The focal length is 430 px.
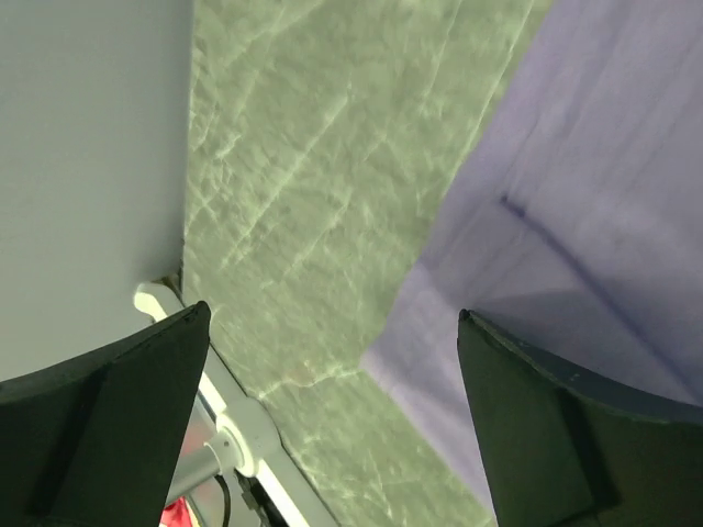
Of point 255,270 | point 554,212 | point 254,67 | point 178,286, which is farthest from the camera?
point 178,286

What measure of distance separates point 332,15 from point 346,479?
0.266m

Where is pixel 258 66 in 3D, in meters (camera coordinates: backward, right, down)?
(-0.216, -0.046, -0.101)

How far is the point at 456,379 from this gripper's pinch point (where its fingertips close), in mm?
62

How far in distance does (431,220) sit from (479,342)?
0.057 m

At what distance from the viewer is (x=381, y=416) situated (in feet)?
0.756

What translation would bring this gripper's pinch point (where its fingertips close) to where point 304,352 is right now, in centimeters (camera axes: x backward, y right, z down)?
(-12.1, -2.2, 3.7)

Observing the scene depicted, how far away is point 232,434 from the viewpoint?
0.337m

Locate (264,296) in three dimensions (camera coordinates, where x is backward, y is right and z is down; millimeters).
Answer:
(-288, -57, 21)

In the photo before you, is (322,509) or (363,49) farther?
(322,509)

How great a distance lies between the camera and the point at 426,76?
0.486 ft

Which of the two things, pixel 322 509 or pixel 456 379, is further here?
pixel 322 509

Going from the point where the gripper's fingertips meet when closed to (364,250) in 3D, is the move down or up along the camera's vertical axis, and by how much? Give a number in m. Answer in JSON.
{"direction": "up", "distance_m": 0.025}

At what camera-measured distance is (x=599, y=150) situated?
116mm

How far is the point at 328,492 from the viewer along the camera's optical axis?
30.9 centimetres

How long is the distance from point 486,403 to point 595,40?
0.327 ft

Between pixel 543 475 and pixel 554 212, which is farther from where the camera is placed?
pixel 554 212

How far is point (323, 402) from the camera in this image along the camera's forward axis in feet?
0.893

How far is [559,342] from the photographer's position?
138 mm

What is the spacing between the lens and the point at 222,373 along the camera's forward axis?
1.230ft

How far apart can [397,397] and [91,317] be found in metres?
0.357

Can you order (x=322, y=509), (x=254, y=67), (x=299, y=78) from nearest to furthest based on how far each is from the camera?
(x=299, y=78) < (x=254, y=67) < (x=322, y=509)

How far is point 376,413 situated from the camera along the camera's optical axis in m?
0.234

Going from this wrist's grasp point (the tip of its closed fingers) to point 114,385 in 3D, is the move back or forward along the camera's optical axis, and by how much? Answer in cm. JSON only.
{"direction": "back", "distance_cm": 5.9}

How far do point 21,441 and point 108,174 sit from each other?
31.0cm

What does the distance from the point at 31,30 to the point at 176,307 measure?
0.802 ft

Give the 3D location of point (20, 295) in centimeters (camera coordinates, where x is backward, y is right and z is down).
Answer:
(-35.6, -27.6, 2.5)
